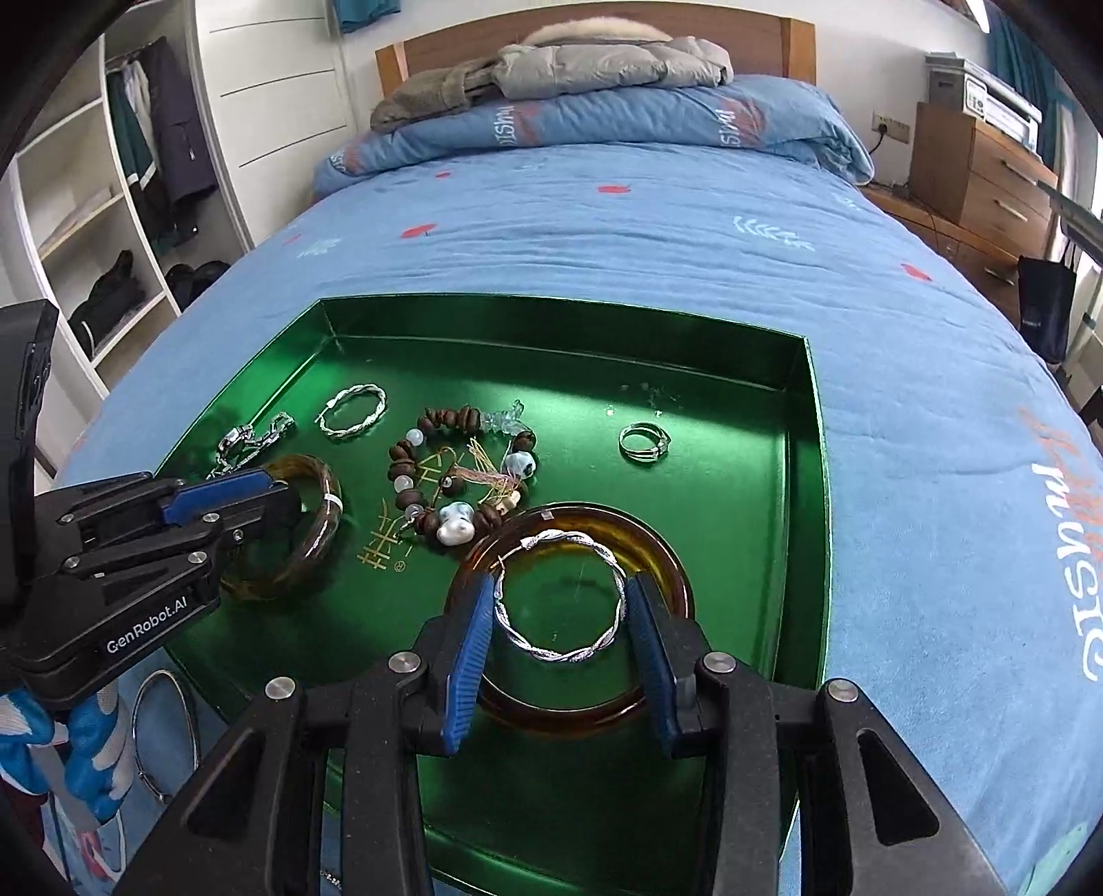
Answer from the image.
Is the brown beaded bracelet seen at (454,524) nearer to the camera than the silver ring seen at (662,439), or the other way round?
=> The brown beaded bracelet.
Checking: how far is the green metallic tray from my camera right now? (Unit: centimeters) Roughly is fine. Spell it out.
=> Eighteen centimetres.
